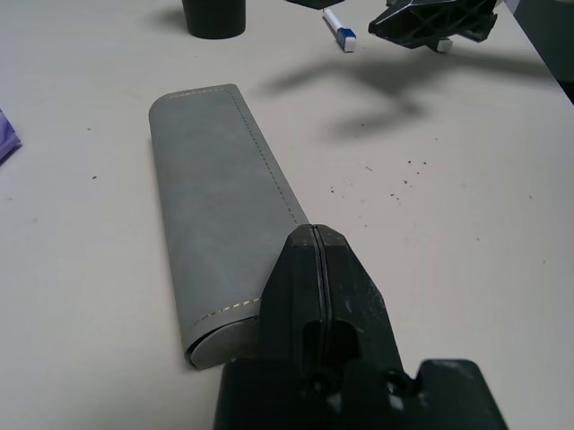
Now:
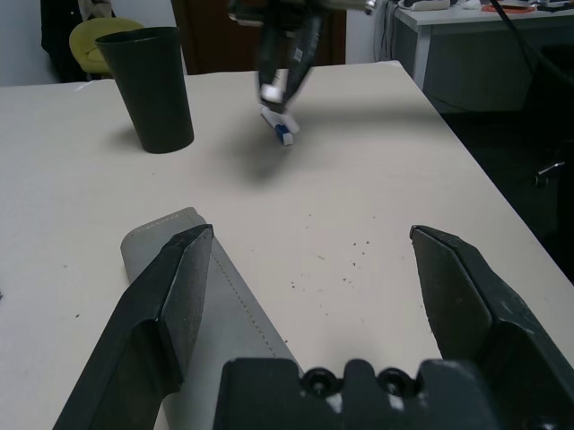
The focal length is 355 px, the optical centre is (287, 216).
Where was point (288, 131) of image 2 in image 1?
[352, 35]
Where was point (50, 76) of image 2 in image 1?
out of view
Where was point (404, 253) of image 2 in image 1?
[466, 182]
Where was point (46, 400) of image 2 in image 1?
[51, 249]
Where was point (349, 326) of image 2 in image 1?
[389, 243]
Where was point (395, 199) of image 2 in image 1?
[464, 126]
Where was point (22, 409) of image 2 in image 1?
[27, 252]
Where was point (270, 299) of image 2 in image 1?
[304, 199]
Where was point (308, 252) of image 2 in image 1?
[354, 160]
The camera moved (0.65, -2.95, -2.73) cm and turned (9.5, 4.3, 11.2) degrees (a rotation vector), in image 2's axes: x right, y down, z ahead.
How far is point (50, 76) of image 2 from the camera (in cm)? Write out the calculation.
In image 1: out of view, so can't triangulate
Depth by eye ≈ 193.0 cm
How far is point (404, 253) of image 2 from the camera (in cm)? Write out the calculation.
In image 1: (466, 182)
Lens distortion: small
Without the rotation = (466, 182) rotated by (-9.5, -4.3, -11.2) degrees = (428, 211)
Shift in y = 211 − 253 = -42 px
Pixels from centre = 211 − 216 = -5 px
Depth = (focal length × move down − pixels from centre × move ahead) / shift = (355 × (-2.95) − (-5) × (-2.73)) / (-42) = (-1047.25 − 13.65) / (-42) = -1060.9 / (-42) = 25.3 cm
